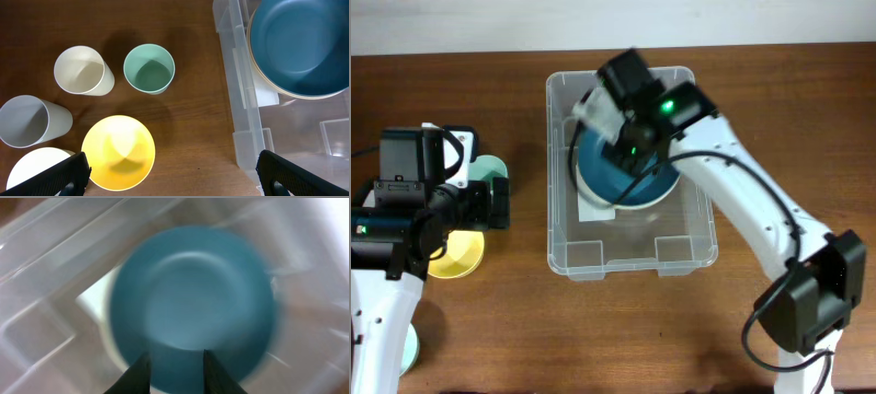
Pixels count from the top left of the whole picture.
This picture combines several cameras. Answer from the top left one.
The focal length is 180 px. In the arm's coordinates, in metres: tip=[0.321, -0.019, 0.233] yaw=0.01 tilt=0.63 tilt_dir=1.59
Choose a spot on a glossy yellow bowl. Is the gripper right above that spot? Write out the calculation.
Glossy yellow bowl: at (118, 152)
Where the gripper would land: (175, 137)
Gap right in the image ≈ -0.105 m
Gap up in the image ≈ -0.027 m
Image right, in the arm's axes = (cos(yaw), sin(yaw)) = (cos(0.01), sin(0.01)) = (1.000, 0.010)
Image up, in the arm's axes = (-sin(yaw), cos(yaw)) = (-0.010, 1.000)
Move = gap right × image right + gap up × image up = -0.105 × (1.000, 0.010) + (-0.027) × (-0.010, 1.000) = (-0.105, -0.028) m
Target = tip + move = (0.321, -0.019) + (-0.105, -0.028) = (0.216, -0.047) m
Length of the move = √((-0.105)² + (-0.028)²) = 0.109 m
Lined up (within 0.02 m)? 0.109 ≥ 0.02, so no
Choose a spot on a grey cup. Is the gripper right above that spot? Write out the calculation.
Grey cup: at (30, 120)
Where the gripper would land: (175, 137)
Gap right in the image ≈ -0.255 m
Gap up in the image ≈ 0.029 m
Image right, in the arm's axes = (cos(yaw), sin(yaw)) = (cos(0.01), sin(0.01)) = (1.000, 0.010)
Image up, in the arm's axes = (-sin(yaw), cos(yaw)) = (-0.010, 1.000)
Move = gap right × image right + gap up × image up = -0.255 × (1.000, 0.010) + 0.029 × (-0.010, 1.000) = (-0.255, 0.026) m
Target = tip + move = (0.321, -0.019) + (-0.255, 0.026) = (0.066, 0.007) m
Length of the move = √((-0.255)² + 0.026²) = 0.256 m
Lined up (within 0.02 m)? 0.256 ≥ 0.02, so no
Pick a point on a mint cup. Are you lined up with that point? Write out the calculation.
Mint cup: at (149, 68)
Where the gripper would land: (175, 137)
Gap right in the image ≈ -0.052 m
Gap up in the image ≈ 0.135 m
Image right, in the arm's axes = (cos(yaw), sin(yaw)) = (cos(0.01), sin(0.01)) = (1.000, 0.010)
Image up, in the arm's axes = (-sin(yaw), cos(yaw)) = (-0.010, 1.000)
Move = gap right × image right + gap up × image up = -0.052 × (1.000, 0.010) + 0.135 × (-0.010, 1.000) = (-0.053, 0.134) m
Target = tip + move = (0.321, -0.019) + (-0.053, 0.134) = (0.268, 0.115) m
Length of the move = √((-0.053)² + 0.134²) = 0.144 m
Lined up (within 0.02 m)? 0.144 ≥ 0.02, so no
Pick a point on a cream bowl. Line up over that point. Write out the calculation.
Cream bowl: at (301, 59)
Where the gripper would land: (175, 137)
Gap right in the image ≈ 0.238 m
Gap up in the image ≈ 0.147 m
Image right, in the arm's axes = (cos(yaw), sin(yaw)) = (cos(0.01), sin(0.01)) = (1.000, 0.010)
Image up, in the arm's axes = (-sin(yaw), cos(yaw)) = (-0.010, 1.000)
Move = gap right × image right + gap up × image up = 0.238 × (1.000, 0.010) + 0.147 × (-0.010, 1.000) = (0.237, 0.149) m
Target = tip + move = (0.321, -0.019) + (0.237, 0.149) = (0.558, 0.130) m
Length of the move = √(0.237² + 0.149²) = 0.280 m
Lined up before the move (within 0.02 m)? 0.280 ≥ 0.02, so no
